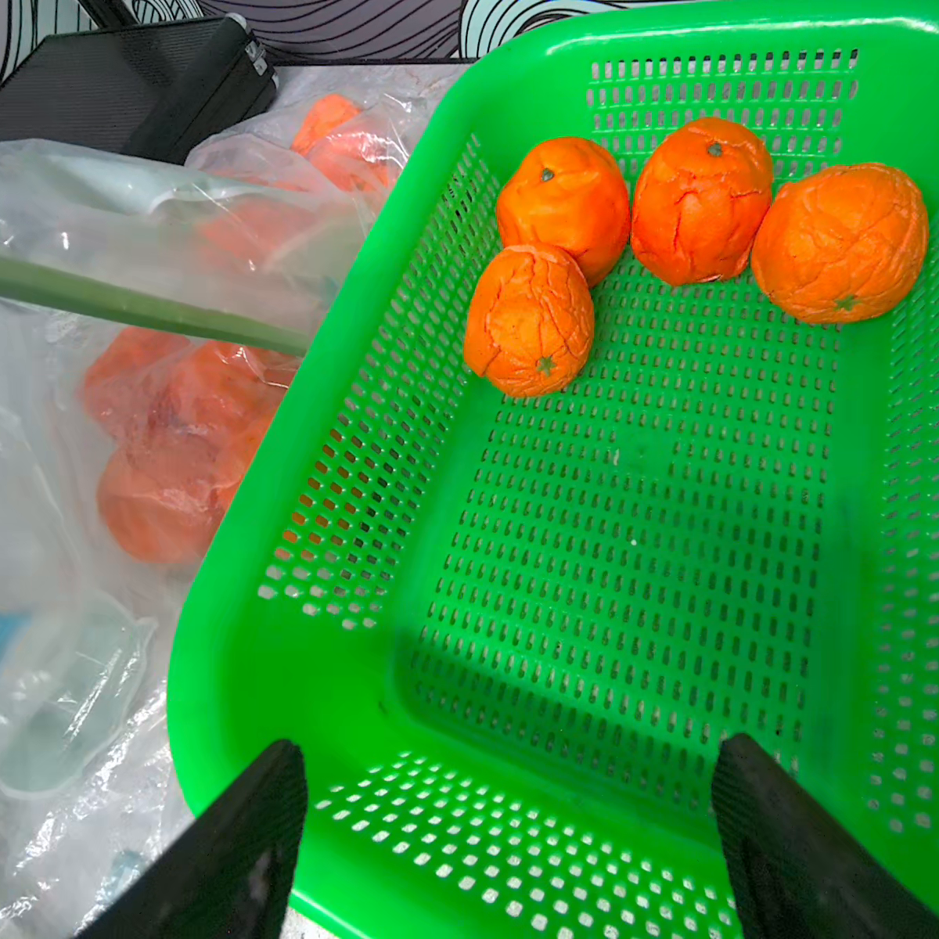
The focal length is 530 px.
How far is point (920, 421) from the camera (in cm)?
21.7
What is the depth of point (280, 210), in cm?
25.0
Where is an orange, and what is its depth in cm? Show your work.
Position in the image: (710, 170)
Edges: (639, 179), (759, 225)
Size in the image = √((759 − 639)² + (225 − 179)²) = 129 px
Physical size ≈ 6.4 cm
Depth = focal length × physical size ÷ size in the image = 530 × 6.4 ÷ 129 = 26.3 cm
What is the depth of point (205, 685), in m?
0.181
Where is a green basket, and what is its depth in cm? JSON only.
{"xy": [808, 536], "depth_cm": 23.8}
